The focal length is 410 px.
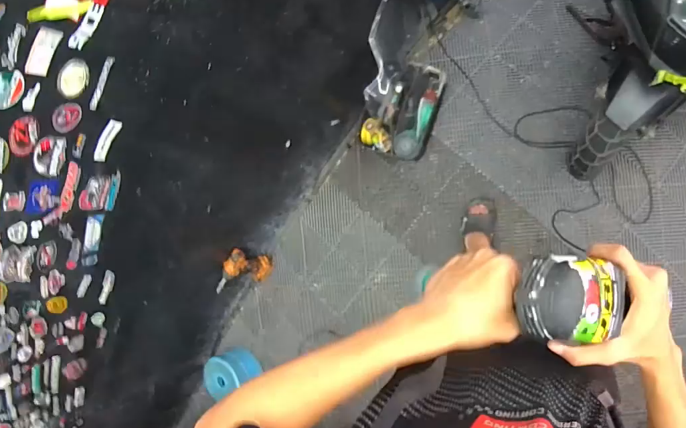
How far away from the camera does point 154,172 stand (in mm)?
1035

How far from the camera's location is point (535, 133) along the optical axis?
1.349 metres

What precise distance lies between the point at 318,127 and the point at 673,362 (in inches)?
53.94

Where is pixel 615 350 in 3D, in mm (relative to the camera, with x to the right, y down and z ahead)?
(239, 119, 293)

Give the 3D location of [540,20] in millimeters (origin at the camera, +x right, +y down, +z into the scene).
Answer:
(723, -794, 1362)

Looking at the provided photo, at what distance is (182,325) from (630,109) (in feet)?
5.761

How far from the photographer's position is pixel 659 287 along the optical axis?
0.942 ft

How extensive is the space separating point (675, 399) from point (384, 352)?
297 mm

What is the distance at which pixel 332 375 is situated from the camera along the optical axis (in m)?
0.339

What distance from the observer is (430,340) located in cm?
33.6

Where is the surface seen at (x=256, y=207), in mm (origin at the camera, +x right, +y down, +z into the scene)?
(-342, -29, 1615)

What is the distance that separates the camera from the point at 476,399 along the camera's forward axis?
0.340 metres

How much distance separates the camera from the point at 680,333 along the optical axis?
41.61 inches

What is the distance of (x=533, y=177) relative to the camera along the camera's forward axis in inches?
53.24

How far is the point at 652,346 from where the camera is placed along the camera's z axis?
284 millimetres
